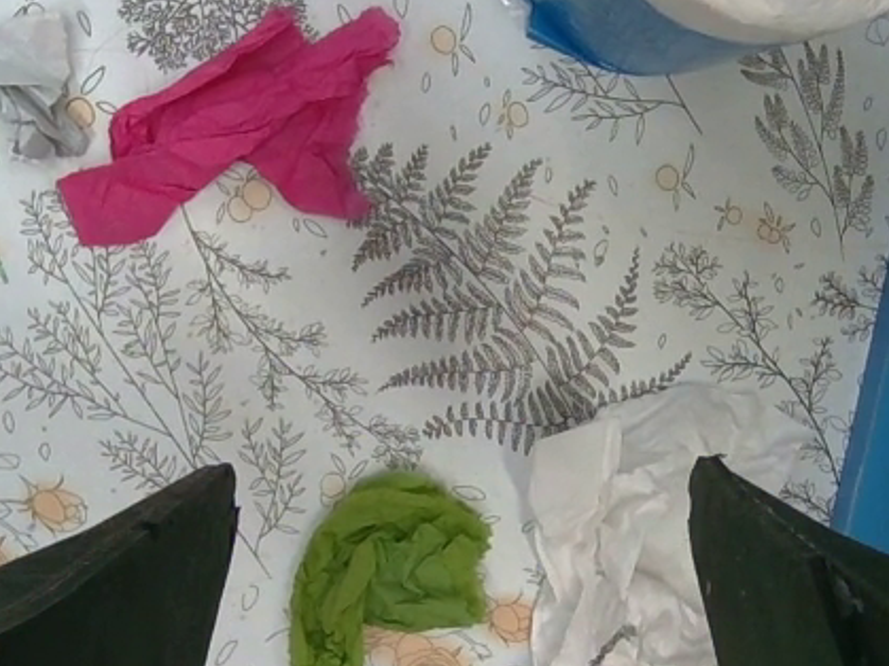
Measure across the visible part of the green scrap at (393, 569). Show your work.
Real span: about 7.9 cm
Endpoints: (292, 633), (478, 516)
Apparent span = sqrt((478 - 292)^2 + (633 - 516)^2) = 220 px
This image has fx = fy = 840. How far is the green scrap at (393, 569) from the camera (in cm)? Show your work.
Distance = focal length * real span / apparent span = 840 * 7.9 / 220 = 30.2 cm
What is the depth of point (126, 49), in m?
0.264
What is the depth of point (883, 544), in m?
0.315
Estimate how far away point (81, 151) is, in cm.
26.8
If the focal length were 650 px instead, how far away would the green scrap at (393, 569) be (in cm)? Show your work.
Distance = focal length * real span / apparent span = 650 * 7.9 / 220 = 23.3 cm
